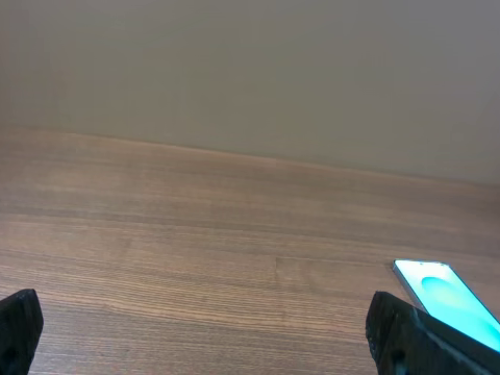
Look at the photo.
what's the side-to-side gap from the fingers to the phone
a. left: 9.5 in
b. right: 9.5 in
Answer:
b
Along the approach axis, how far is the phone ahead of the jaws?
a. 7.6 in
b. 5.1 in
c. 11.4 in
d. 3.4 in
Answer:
a
